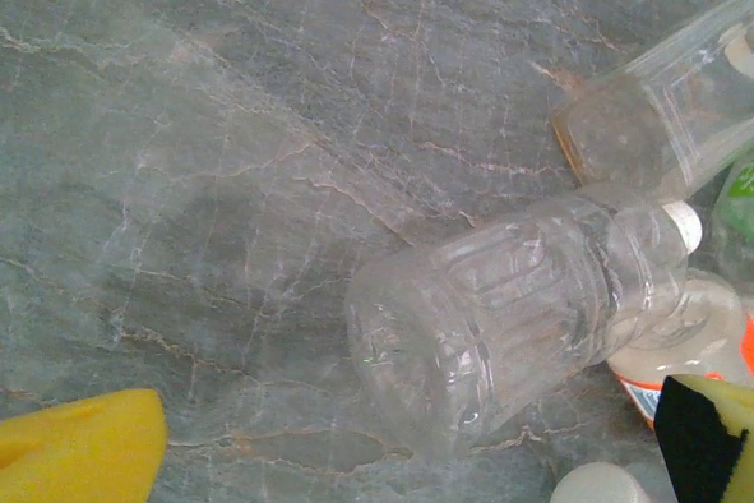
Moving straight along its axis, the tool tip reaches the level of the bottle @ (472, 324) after 4.1 cm.
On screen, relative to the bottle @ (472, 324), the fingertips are lower.
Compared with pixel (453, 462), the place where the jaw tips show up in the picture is higher.
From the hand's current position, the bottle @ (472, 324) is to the right.
